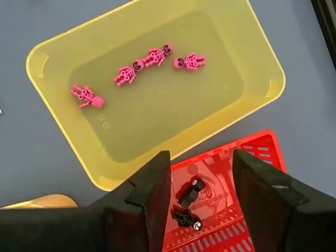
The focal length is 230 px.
direct distance the yellow tray near 257,52–the point at 154,131 (cm): 13
estimated depth of the yellow tray near 257,52 (cm): 21
the red basket near 218,193 to the point at 272,118 straight line (cm): 11
the point at 306,101 depth (cm): 27
point-to-point distance the point at 204,136–the point at 306,101 (cm): 16
the red basket near 218,193 distance from viewpoint (cm): 26
depth of the point at 204,136 (cm): 19
camera depth of the point at 216,31 (cm): 25
